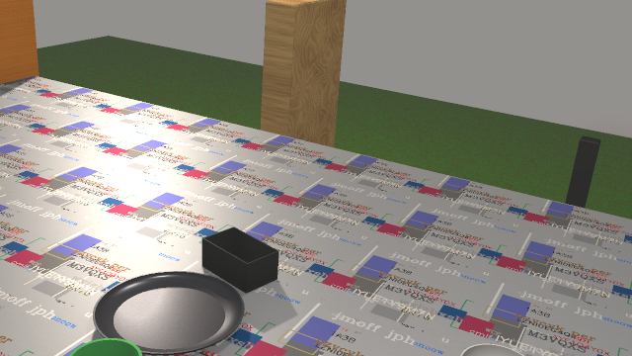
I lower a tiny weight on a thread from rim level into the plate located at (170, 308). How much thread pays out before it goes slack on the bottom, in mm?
11
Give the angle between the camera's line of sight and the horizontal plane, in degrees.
22
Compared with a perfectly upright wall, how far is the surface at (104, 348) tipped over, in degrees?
0
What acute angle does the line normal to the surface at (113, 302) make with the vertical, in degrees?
20
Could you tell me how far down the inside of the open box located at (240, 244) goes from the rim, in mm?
42
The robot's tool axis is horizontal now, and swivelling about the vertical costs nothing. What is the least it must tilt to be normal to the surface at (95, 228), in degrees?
90
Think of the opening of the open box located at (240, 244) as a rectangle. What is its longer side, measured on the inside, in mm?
90
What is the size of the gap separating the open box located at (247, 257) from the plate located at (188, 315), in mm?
20
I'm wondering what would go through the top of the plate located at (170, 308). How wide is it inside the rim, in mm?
175
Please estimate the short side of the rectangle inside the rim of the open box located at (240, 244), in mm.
54
